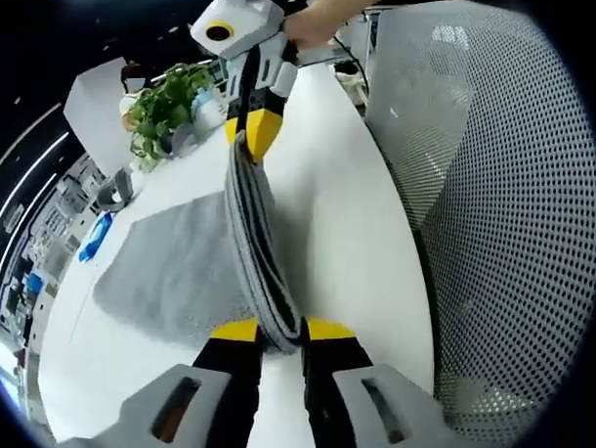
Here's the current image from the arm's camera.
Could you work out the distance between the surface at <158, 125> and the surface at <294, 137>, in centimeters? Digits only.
50.5
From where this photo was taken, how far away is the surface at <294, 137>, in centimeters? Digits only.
32.1
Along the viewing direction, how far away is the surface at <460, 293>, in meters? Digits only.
0.090
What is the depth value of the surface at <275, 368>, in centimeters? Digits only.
10.7
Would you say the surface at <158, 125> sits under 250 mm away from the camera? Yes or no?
No.
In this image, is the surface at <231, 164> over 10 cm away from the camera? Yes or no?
Yes.
